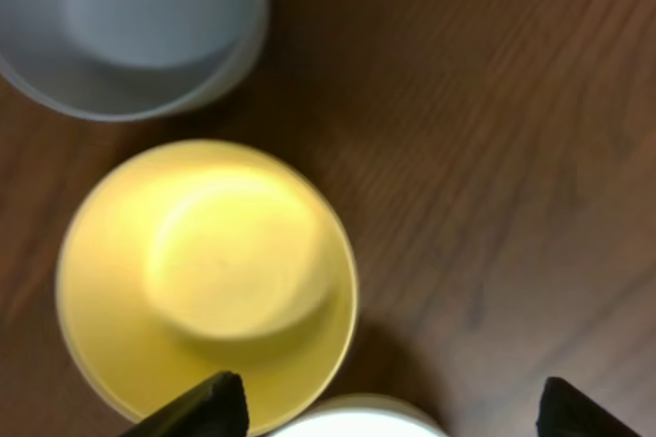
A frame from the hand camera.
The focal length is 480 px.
In this image, is the yellow bowl @ (206, 279) less than 8 centimetres from the tips of the fingers? (yes/no)
no
